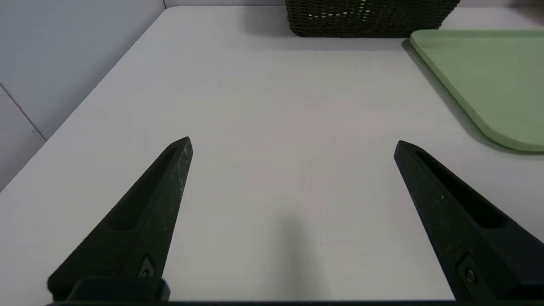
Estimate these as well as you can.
[INFO] measured depth of the tray located at (497,77): 344 millimetres.
[INFO] lens-to-dark basket located at (369,18) distance: 408 millimetres.
[INFO] relative depth the point at (331,137) wrt the point at (342,255): 85 millimetres.
[INFO] the point at (484,102) z distance from camera: 302 millimetres.
